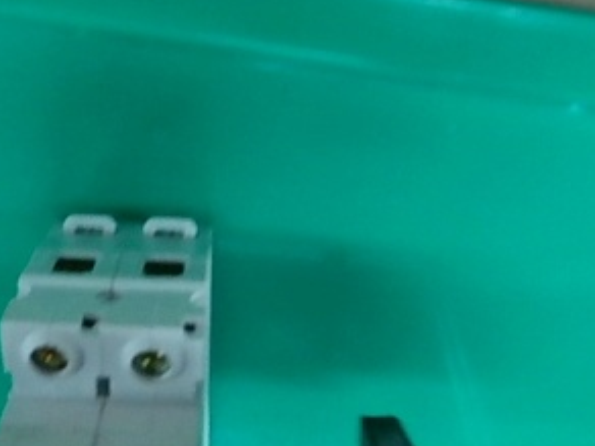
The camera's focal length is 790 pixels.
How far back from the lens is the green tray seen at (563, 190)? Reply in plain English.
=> The distance between the lens and the green tray seen at (563, 190) is 6.9 in.
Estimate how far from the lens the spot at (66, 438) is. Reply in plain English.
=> The range from the camera to the spot at (66, 438) is 5.3 in.
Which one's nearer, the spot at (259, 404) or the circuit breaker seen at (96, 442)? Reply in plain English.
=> When the spot at (259, 404) and the circuit breaker seen at (96, 442) are compared by distance to the camera, the closer is the circuit breaker seen at (96, 442).
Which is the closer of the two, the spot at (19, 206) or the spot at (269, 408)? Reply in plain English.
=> Of the spot at (269, 408) and the spot at (19, 206), the one nearer the lens is the spot at (19, 206).
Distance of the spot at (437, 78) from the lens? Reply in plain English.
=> From the lens, the spot at (437, 78) is about 5.4 in away.
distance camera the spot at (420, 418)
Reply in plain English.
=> The range from the camera to the spot at (420, 418) is 8.0 in.
